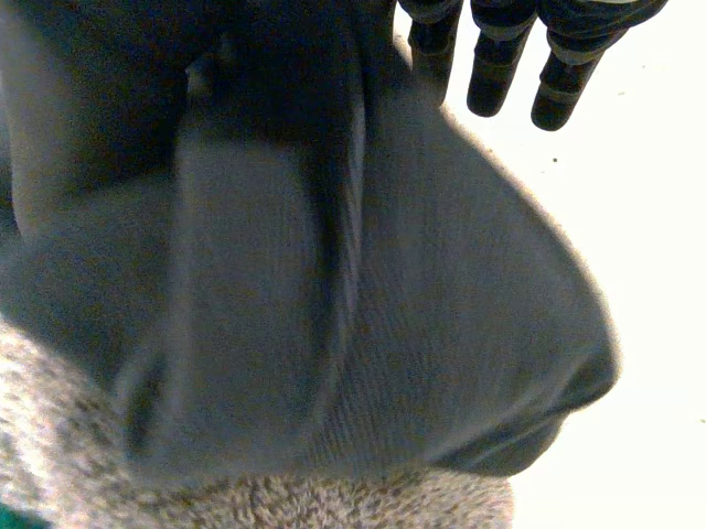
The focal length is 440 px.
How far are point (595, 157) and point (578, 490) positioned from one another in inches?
14.49

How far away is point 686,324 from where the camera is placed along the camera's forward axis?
18.05 inches

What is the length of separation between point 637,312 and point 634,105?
0.776ft

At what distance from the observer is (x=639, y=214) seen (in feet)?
1.571

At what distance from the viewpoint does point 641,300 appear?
468mm

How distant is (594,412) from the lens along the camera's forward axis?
46.3cm

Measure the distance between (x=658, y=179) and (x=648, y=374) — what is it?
0.215 metres

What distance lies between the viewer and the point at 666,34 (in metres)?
0.496

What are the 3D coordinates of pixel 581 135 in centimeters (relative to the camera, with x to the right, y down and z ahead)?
(26.9, -14.6, 49.9)

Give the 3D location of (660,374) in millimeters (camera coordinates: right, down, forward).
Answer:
(330, 120, 457)

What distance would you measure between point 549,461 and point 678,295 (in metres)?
0.226

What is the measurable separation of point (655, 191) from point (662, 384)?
210 mm

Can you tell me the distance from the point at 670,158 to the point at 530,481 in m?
0.389

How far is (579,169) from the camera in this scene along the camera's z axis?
49.5cm

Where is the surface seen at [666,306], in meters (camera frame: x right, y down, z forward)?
(0.342, 0.050, 0.463)

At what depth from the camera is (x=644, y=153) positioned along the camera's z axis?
0.485 m

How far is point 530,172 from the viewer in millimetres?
504

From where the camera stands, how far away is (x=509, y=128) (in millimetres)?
514
